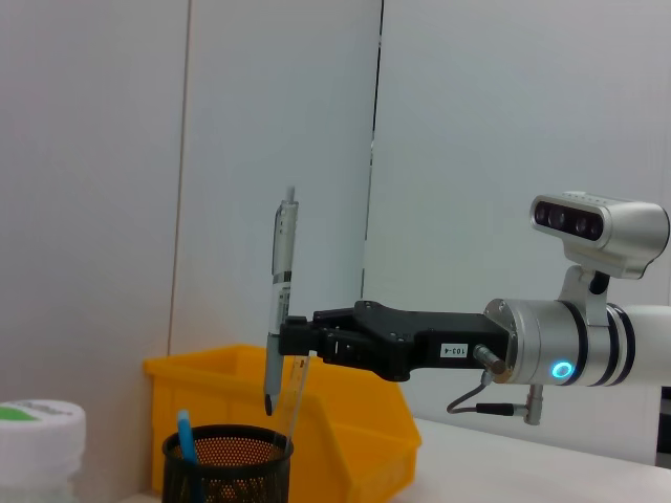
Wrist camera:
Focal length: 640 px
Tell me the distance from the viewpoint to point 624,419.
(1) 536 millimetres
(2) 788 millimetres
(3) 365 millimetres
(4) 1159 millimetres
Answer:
(2) 788 millimetres
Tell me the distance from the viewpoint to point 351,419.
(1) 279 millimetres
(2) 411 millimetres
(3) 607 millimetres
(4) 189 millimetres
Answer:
(3) 607 millimetres
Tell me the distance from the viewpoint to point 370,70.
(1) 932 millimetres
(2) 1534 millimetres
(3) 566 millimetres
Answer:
(1) 932 millimetres
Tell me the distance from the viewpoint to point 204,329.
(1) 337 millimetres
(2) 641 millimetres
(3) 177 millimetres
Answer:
(2) 641 millimetres
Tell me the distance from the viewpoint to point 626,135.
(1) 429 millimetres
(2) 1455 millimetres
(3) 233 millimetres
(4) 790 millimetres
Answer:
(4) 790 millimetres
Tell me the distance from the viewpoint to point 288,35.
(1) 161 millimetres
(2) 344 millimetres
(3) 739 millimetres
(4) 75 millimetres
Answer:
(3) 739 millimetres
